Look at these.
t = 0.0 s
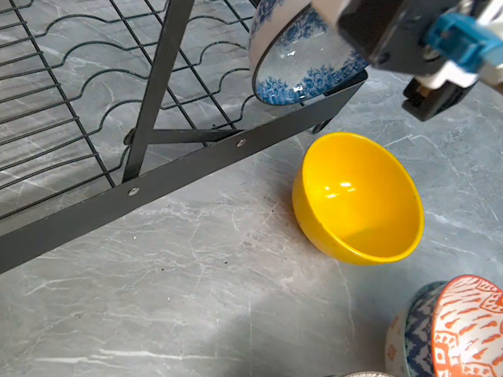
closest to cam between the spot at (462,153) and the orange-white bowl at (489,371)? The orange-white bowl at (489,371).
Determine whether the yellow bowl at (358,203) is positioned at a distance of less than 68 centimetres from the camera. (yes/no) Yes.
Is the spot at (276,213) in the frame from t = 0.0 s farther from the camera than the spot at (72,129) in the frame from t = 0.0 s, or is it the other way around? The spot at (276,213) in the frame from t = 0.0 s.
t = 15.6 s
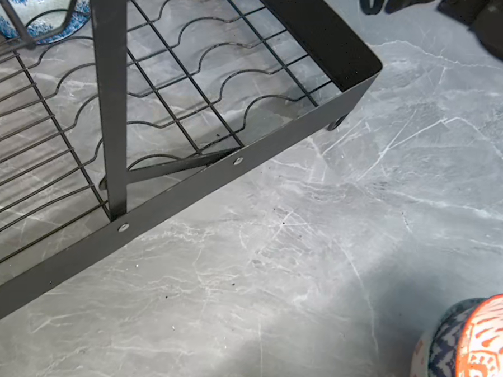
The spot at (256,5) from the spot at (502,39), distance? Approx. 28.5 centimetres.
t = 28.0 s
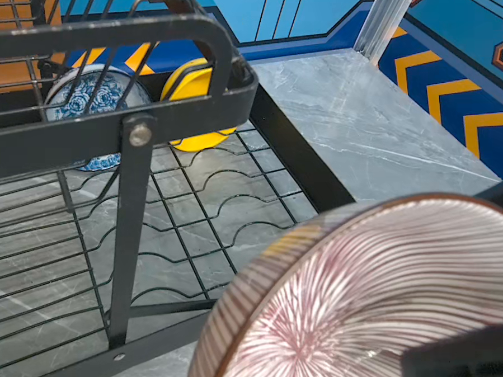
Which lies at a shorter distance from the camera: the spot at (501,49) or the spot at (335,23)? The spot at (501,49).
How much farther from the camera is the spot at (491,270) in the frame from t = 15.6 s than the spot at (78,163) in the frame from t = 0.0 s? 7.7 centimetres.
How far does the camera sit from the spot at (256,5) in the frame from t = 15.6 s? Approx. 43.0 centimetres.
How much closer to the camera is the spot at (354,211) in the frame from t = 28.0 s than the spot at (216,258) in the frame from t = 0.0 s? 21.7 centimetres.
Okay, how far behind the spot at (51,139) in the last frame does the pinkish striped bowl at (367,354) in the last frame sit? Approx. 2.6 centimetres.
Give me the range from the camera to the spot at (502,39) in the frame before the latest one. Approx. 20.3 centimetres.
